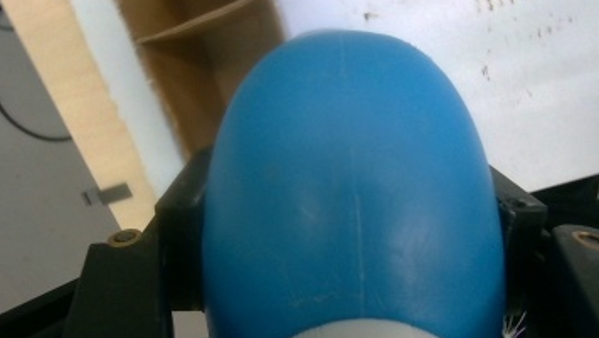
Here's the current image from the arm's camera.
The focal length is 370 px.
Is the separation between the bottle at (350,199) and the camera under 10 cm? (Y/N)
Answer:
Y
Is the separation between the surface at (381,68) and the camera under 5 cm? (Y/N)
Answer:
N
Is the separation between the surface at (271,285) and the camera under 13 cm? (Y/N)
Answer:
Y
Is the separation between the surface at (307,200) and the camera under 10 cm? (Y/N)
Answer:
Y
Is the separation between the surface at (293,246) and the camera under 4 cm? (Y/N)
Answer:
N
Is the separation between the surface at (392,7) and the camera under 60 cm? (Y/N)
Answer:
Y
